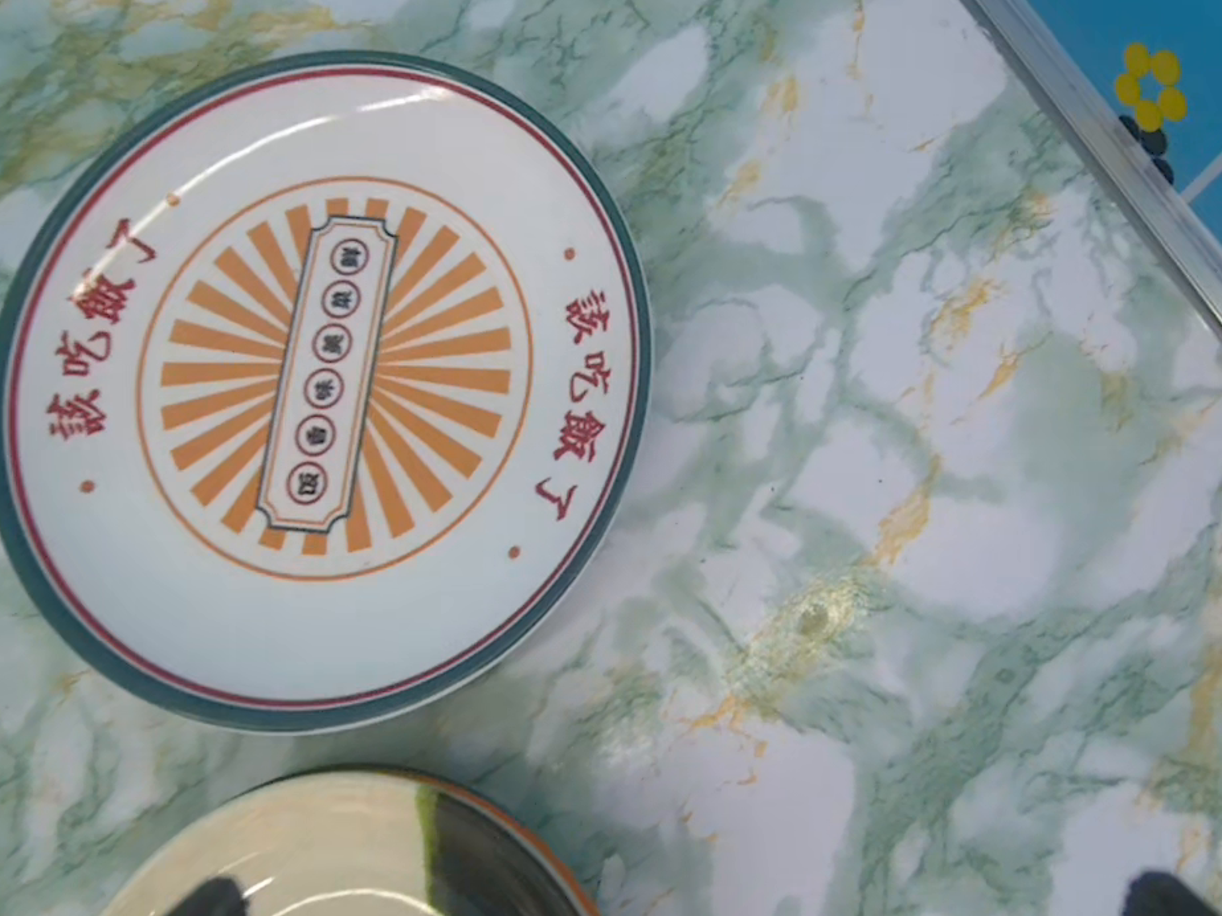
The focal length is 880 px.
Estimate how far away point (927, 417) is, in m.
0.278
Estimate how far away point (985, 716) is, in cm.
25.7
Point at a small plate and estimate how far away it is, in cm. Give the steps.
Location: (314, 392)
Endpoints: (206, 719), (426, 61)
Size in pixels = √((426 - 206)² + (719 - 61)²) = 694 px
True size ≈ 17.9 cm
Distance = focal length × true size / size in pixels = 880 × 17.9 / 694 = 22.7 cm
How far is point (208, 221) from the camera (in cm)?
26.2
